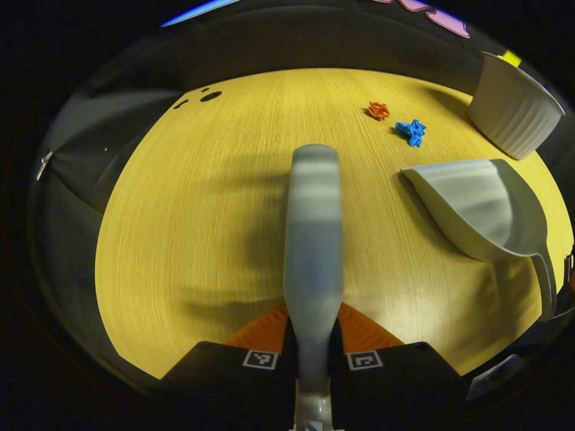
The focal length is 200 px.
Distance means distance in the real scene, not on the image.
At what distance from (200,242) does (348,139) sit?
21.5 cm

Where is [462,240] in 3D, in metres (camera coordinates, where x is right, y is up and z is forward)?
(0.165, -0.027, 0.125)

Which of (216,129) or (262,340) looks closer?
(262,340)

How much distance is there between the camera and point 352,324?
0.098 metres

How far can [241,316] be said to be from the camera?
0.146 meters

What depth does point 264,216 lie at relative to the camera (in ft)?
0.604

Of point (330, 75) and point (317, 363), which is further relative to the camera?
point (330, 75)

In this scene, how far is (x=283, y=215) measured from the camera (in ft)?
0.598

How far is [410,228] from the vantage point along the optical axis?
0.156 meters

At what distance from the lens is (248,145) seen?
8.89 inches

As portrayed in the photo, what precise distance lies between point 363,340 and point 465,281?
148mm

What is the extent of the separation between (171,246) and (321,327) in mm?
177

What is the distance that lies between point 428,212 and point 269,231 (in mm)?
163

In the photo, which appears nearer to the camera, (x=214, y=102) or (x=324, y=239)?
(x=324, y=239)

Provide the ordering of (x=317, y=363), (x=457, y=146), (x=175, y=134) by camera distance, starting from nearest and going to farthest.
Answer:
(x=317, y=363) < (x=457, y=146) < (x=175, y=134)

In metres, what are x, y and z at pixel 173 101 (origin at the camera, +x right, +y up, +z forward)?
(-0.319, 0.345, 0.359)

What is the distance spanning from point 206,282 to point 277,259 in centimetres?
7.5

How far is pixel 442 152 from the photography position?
0.188m

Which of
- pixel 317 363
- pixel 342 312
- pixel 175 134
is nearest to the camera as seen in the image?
pixel 317 363

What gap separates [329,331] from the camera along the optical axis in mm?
92

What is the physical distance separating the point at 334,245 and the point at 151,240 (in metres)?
0.210

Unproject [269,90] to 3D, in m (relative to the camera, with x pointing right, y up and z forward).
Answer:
(-0.042, 0.264, 0.287)

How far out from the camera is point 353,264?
0.153m
